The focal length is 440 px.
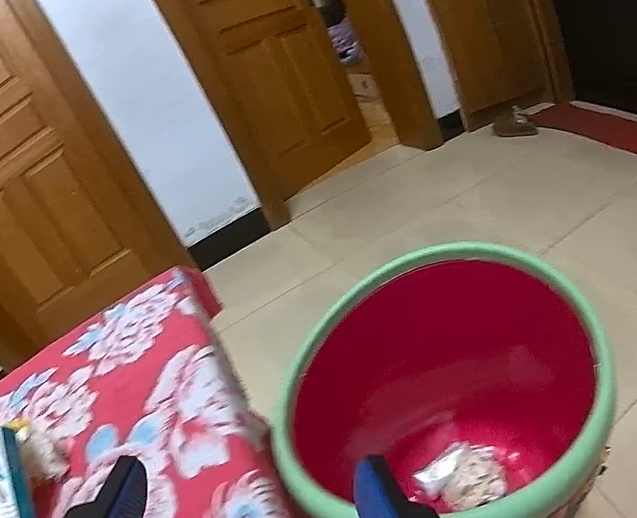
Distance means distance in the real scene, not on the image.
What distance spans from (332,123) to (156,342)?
6.727ft

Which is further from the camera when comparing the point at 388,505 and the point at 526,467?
the point at 526,467

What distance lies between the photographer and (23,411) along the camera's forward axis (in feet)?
1.198

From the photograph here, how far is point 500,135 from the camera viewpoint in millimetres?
1984

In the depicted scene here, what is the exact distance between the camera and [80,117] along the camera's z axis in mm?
1380

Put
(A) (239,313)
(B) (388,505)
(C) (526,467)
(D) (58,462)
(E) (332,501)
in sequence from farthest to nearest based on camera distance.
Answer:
1. (A) (239,313)
2. (C) (526,467)
3. (D) (58,462)
4. (E) (332,501)
5. (B) (388,505)

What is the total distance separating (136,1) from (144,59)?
0.248 m

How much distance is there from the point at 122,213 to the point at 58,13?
2.993 feet

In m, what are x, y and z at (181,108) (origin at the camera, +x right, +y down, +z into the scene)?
(-0.491, -0.590, 1.541)

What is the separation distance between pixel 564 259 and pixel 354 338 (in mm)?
1006

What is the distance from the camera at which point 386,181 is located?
192.0 cm

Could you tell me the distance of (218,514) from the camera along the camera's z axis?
203 mm

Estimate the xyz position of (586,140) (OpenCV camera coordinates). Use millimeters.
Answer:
(1243, -608, 1709)

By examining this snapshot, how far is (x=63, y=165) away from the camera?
5.175 feet

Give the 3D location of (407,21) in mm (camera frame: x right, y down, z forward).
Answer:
(447, -1127, 1810)

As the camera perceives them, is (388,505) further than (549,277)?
No

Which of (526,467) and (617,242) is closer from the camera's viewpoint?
(526,467)

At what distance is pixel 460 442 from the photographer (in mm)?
442

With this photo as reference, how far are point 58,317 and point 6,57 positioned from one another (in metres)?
1.222

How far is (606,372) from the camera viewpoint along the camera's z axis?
21.3 centimetres

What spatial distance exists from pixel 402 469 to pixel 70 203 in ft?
5.639

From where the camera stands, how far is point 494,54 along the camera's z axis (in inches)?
79.43

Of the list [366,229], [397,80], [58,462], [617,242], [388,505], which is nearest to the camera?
[388,505]
